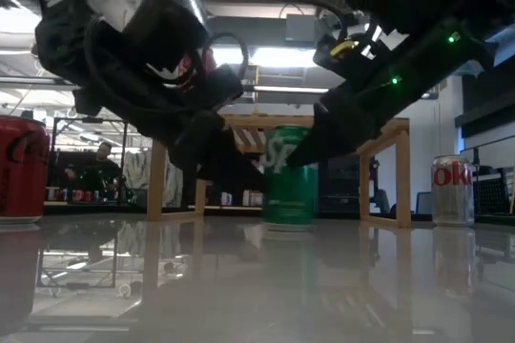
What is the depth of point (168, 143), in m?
0.329
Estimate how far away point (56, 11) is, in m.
0.335
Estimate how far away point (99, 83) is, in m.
0.308
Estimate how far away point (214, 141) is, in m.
0.285
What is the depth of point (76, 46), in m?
0.307
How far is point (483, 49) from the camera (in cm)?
28.5
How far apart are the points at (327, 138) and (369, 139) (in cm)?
5.7
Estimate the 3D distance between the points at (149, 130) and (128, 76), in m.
0.056
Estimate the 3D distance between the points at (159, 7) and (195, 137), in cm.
15.1
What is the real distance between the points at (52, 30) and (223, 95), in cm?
18.1
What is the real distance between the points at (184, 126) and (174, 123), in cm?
6.4
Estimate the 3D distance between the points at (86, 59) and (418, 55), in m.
0.331
